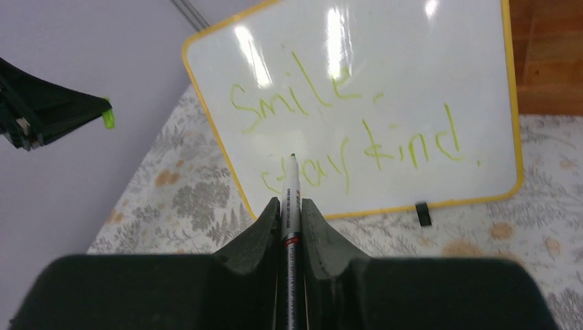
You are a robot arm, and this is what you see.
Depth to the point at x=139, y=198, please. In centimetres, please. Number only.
68.9
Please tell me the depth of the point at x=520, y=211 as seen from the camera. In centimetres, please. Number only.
33.3
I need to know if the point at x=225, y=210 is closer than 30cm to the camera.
no
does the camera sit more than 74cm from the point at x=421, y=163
no
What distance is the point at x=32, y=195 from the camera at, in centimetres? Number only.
62.6
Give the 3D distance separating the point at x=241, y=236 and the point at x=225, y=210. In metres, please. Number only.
0.464
